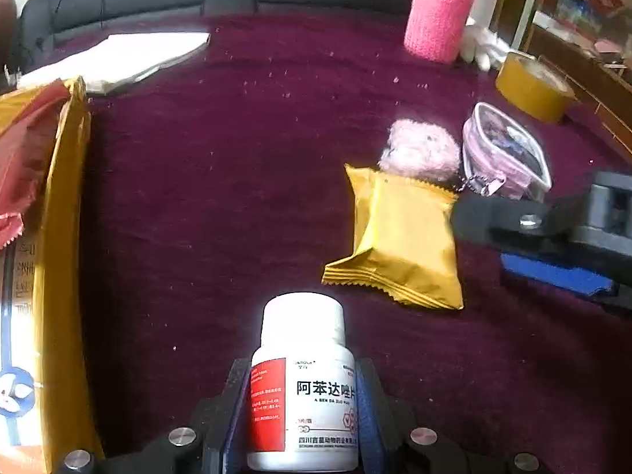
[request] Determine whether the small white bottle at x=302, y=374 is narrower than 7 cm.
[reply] yes
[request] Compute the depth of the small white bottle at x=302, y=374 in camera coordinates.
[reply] It's 97 mm away.
